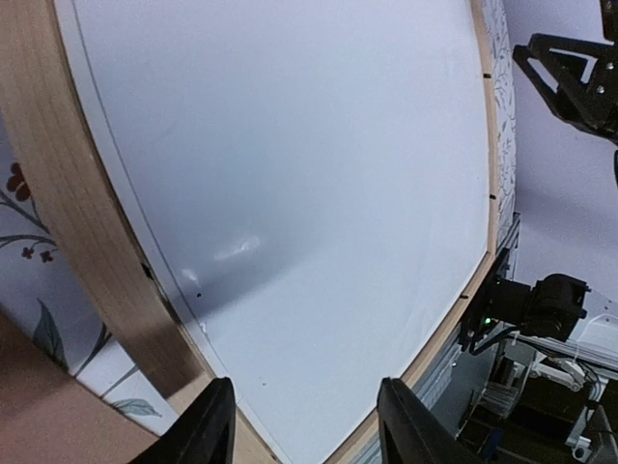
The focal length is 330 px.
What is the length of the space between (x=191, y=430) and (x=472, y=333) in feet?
1.422

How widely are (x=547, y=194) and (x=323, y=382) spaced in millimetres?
552

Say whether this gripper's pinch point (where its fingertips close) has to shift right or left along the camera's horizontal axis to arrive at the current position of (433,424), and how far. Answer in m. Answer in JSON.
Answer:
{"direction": "right", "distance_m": 0.029}

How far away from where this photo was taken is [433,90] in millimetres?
198

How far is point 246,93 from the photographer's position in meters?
0.109

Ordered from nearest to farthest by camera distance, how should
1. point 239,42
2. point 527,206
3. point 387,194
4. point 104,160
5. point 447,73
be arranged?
point 104,160 → point 239,42 → point 387,194 → point 447,73 → point 527,206

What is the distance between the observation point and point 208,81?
3.84 inches

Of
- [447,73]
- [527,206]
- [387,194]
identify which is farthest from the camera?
[527,206]

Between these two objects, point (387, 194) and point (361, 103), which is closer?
point (361, 103)

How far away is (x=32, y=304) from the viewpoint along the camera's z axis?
0.259ft

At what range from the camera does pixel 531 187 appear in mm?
503

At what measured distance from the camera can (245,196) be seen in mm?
117

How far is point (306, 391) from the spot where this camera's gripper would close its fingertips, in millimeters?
76

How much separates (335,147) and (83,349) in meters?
0.133

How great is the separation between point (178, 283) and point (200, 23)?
0.284 feet

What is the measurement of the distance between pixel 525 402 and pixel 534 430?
51.7 cm

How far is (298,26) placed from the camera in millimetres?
117

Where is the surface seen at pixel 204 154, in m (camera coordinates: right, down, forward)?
(-0.033, -0.024, 0.102)

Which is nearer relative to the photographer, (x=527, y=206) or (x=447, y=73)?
(x=447, y=73)

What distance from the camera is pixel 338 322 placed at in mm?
168

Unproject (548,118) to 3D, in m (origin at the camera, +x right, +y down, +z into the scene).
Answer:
(0.398, -0.179, 0.419)

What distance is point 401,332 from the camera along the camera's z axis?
0.736 feet

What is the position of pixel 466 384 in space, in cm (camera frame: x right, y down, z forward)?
(30.2, 29.4, 52.1)

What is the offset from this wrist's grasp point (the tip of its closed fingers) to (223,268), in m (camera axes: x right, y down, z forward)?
(-0.030, -0.037, 0.021)

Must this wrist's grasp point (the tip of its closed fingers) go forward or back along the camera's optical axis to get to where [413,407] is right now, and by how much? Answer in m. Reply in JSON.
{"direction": "back", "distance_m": 0.021}

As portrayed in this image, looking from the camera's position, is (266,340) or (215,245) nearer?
(215,245)

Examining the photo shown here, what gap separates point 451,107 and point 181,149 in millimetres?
204
